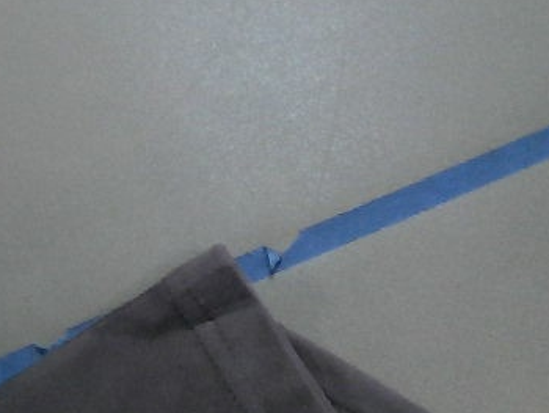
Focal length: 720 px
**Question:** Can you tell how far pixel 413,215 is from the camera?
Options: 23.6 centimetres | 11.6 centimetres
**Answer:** 23.6 centimetres

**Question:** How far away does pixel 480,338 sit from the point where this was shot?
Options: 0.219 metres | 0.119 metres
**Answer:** 0.219 metres

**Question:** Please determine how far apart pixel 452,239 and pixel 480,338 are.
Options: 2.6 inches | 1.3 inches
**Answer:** 1.3 inches

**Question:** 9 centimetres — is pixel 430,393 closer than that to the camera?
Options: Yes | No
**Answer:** No

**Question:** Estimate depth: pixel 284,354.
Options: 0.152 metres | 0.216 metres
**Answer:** 0.216 metres

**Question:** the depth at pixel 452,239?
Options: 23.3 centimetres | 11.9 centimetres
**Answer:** 23.3 centimetres

